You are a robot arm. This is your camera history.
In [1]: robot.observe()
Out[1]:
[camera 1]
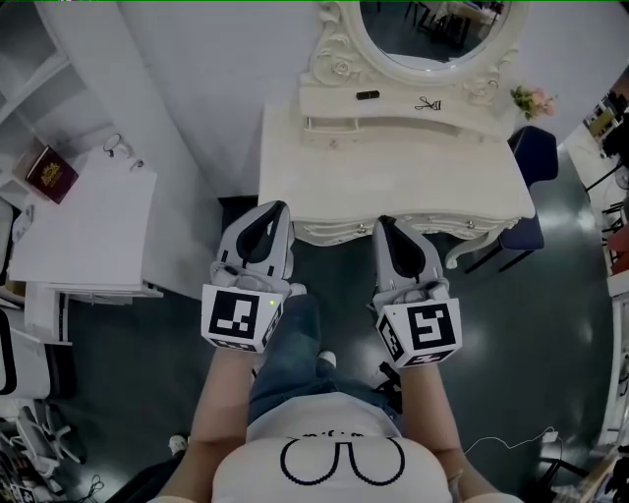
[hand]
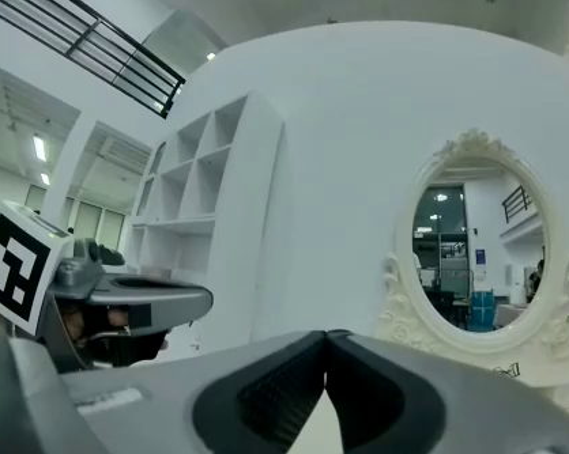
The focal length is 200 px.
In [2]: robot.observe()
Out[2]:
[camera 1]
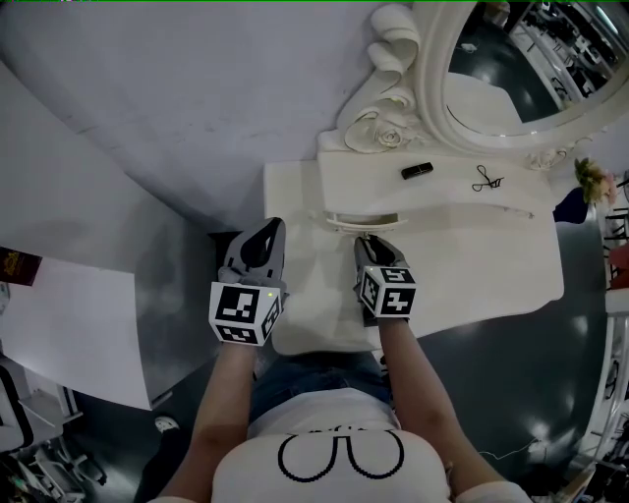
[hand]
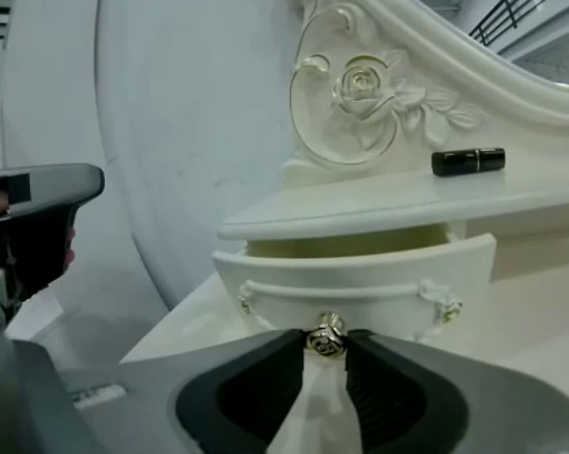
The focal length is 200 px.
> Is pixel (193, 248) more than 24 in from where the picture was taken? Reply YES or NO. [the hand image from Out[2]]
NO
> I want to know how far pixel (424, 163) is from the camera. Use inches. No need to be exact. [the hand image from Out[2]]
7 in
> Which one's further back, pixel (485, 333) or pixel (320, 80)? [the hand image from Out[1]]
pixel (320, 80)
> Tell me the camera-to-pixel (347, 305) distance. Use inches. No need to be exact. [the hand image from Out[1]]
26 in
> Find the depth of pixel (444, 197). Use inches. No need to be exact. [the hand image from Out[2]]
4 in
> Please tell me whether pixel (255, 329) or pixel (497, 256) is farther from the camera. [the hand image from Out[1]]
pixel (255, 329)
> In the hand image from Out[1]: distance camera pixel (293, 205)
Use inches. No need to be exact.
35 in
